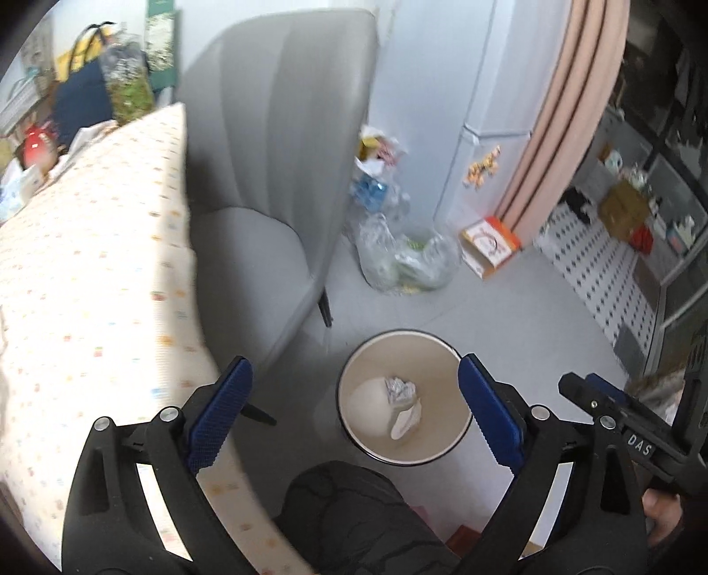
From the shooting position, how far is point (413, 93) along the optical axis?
0.754 m

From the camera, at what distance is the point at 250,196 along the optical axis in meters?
0.587

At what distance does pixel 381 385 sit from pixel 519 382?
1.966 ft

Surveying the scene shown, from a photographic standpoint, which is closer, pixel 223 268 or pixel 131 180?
pixel 131 180

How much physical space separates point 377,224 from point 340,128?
57.8 centimetres

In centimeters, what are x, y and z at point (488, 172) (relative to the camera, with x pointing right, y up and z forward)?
(48.9, 40.3, 84.2)

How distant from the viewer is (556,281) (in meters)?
1.137

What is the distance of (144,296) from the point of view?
134mm

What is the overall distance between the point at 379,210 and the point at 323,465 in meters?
0.812

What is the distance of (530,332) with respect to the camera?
3.155ft

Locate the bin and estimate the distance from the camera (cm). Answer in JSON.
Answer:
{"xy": [401, 350], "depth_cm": 53.2}

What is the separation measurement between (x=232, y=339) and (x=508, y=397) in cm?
44.1

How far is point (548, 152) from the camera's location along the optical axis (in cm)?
79.1

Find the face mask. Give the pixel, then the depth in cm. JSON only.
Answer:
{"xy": [405, 420], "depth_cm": 59.5}

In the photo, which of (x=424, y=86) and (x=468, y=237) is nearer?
(x=424, y=86)

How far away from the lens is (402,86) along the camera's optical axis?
30.28 inches

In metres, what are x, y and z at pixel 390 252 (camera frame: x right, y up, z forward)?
(0.122, 0.102, 0.897)

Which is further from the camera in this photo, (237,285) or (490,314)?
(490,314)

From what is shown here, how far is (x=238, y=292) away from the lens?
478 millimetres
